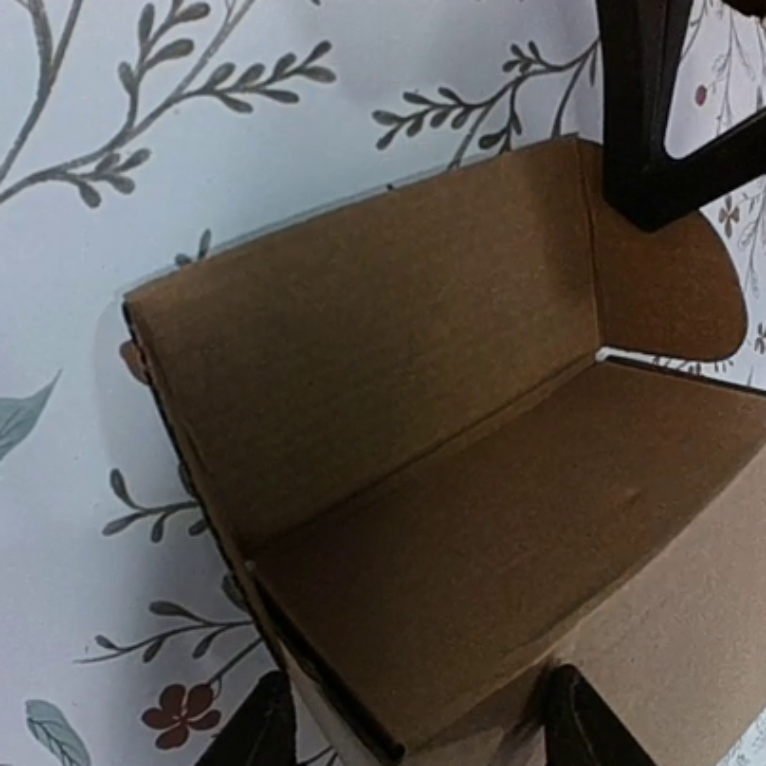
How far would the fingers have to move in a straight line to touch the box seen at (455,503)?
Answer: Around 41 millimetres.
